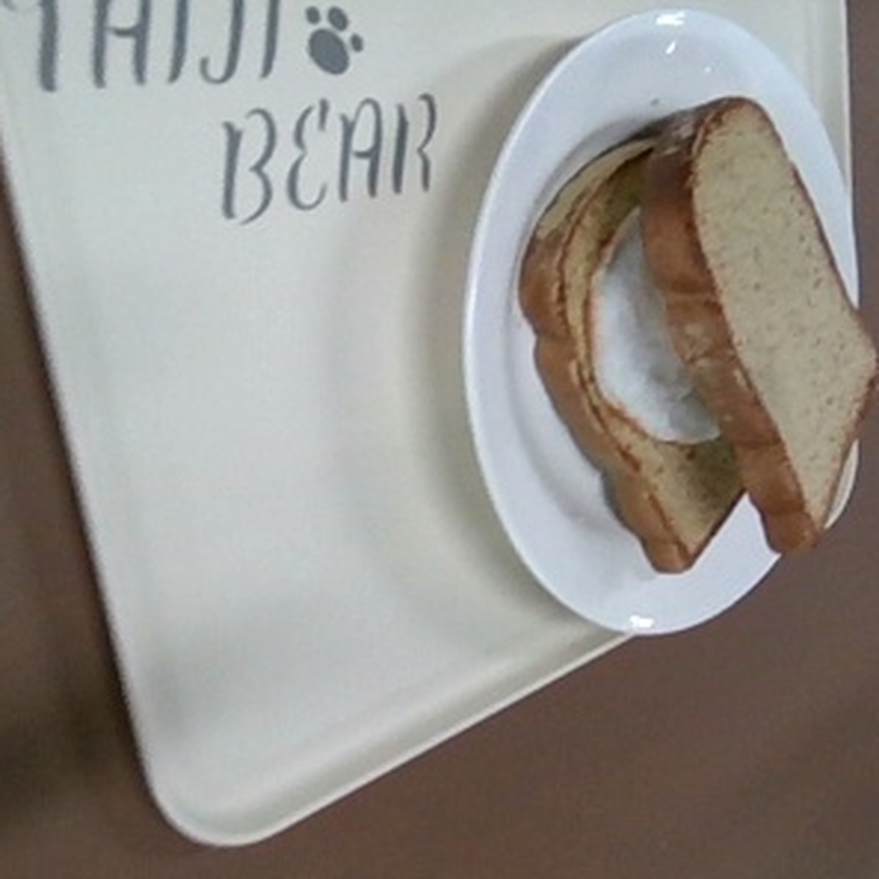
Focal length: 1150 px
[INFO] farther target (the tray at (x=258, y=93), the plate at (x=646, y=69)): the plate
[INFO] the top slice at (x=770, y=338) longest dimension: 6.0 inches
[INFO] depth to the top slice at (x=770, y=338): 16.1 inches
